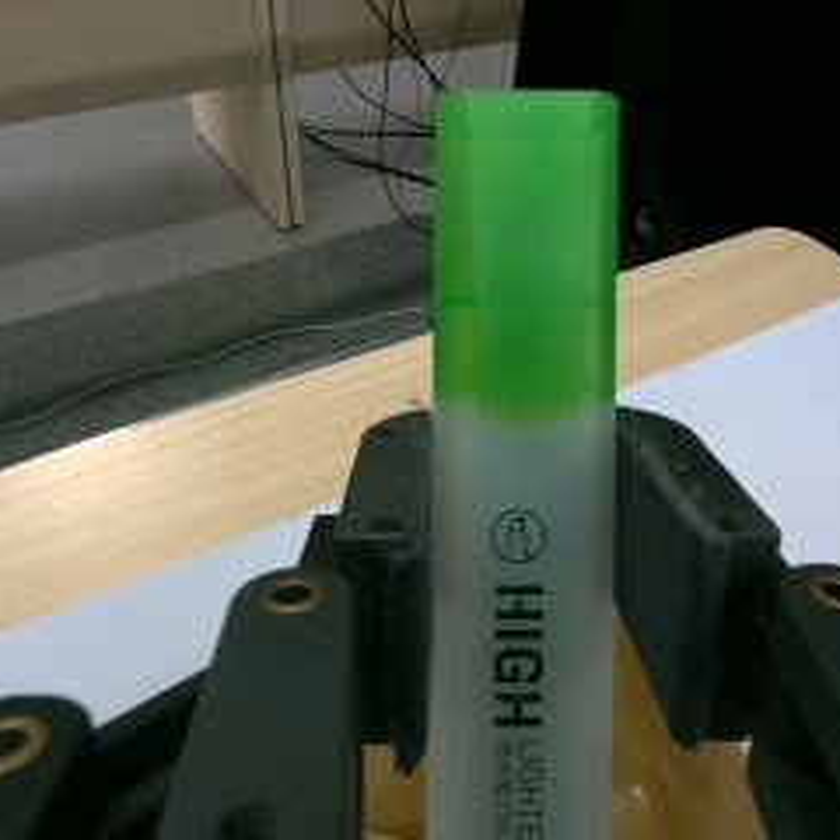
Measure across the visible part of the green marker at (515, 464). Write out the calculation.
Physical span ≈ 2.1 cm
Edge pixels: (434, 464), (609, 466)
Span in the image = sqrt((609 - 434)^2 + (466 - 464)^2) = 175 px
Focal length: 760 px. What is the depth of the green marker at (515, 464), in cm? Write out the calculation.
Depth = focal length * physical span / span in the image = 760 * 2.1 / 175 = 9.1 cm
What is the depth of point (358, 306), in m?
1.514
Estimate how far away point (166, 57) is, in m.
1.351
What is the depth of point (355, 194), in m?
1.830
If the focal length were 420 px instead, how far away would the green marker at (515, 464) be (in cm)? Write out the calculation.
Depth = focal length * physical span / span in the image = 420 * 2.1 / 175 = 5.0 cm
